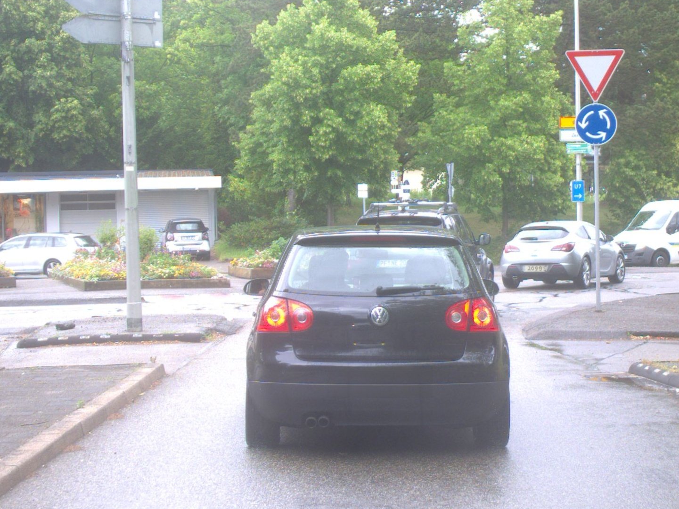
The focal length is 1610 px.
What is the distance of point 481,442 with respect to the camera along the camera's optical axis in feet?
35.4

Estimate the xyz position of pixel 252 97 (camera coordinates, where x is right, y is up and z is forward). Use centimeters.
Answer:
(-375, 670, 6941)

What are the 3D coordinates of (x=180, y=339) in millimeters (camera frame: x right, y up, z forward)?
(-1950, -1035, 19802)

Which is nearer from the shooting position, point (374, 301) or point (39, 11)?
point (374, 301)

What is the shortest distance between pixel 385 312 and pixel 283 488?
4.44ft

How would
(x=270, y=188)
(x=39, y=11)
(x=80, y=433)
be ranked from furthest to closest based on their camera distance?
(x=39, y=11), (x=270, y=188), (x=80, y=433)

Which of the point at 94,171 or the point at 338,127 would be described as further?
the point at 94,171

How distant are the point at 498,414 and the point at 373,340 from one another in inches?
34.9

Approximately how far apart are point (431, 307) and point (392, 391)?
0.56 meters

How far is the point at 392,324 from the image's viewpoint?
32.2 feet

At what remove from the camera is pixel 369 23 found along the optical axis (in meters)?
59.0

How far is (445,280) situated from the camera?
33.6ft

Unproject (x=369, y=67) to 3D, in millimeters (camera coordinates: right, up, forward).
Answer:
(1045, 6537, 56538)

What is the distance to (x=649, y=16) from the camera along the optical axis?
2576 inches

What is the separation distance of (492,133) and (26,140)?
2839cm

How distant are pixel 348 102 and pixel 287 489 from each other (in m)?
48.6

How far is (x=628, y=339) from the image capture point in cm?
1955

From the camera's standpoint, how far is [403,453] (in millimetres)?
10300

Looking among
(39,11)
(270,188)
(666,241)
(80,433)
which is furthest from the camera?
(39,11)

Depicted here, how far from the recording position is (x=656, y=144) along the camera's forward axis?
6568 cm

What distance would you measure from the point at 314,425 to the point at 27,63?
7059 cm

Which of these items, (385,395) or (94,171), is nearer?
(385,395)

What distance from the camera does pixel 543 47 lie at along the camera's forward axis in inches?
2389
